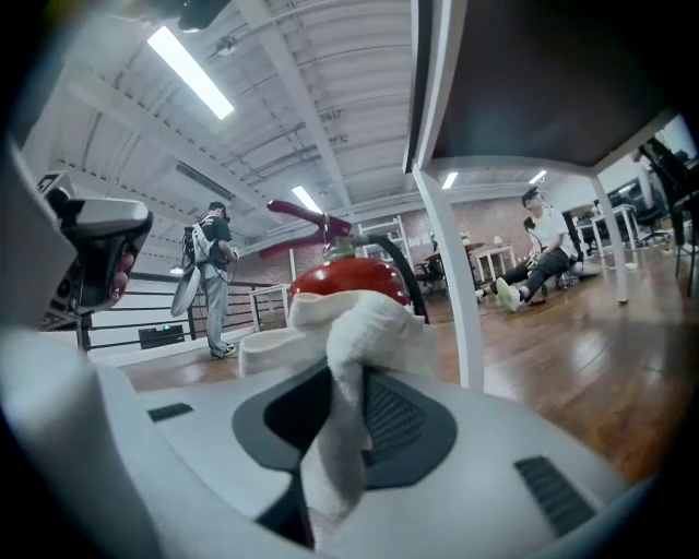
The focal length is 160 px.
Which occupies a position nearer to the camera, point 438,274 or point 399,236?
point 438,274

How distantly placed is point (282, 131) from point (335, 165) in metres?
1.05

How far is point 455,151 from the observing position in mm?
378

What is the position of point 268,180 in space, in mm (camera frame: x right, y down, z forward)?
(-1686, -1979, 2886)

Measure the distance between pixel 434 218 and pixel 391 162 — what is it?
3575 mm

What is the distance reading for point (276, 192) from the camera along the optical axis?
3.34 meters

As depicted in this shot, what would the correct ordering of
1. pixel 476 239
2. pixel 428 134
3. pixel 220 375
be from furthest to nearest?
pixel 476 239 > pixel 220 375 > pixel 428 134

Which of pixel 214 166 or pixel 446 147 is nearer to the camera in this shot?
pixel 446 147

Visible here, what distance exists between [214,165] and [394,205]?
4.16m

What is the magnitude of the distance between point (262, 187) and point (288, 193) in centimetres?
63.4

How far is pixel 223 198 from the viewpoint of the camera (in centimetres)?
258.1

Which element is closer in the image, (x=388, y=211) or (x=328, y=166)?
(x=328, y=166)

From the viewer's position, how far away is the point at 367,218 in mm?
4329

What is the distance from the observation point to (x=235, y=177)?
247.2cm

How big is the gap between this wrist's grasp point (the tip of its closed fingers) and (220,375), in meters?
1.28

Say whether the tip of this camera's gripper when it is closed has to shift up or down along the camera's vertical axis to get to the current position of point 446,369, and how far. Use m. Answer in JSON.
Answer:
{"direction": "down", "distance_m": 0.328}

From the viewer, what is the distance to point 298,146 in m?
2.29

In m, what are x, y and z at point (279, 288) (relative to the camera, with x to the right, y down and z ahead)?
(-1.230, 0.199, 2.699)

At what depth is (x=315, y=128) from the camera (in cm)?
175.4

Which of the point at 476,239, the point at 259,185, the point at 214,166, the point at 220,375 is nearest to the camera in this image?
the point at 220,375

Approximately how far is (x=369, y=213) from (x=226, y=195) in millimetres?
3451

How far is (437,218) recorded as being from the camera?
0.39 meters

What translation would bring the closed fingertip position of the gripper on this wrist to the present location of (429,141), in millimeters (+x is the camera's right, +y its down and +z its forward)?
(191, -369, 189)

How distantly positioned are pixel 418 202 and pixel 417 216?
15.88 inches

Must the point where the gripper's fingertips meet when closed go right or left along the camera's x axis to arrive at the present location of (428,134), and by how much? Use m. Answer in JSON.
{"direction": "right", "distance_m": 0.181}

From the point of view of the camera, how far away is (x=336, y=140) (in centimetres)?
232.4

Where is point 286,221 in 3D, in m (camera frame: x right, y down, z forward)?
(-1.770, -1.559, 4.270)
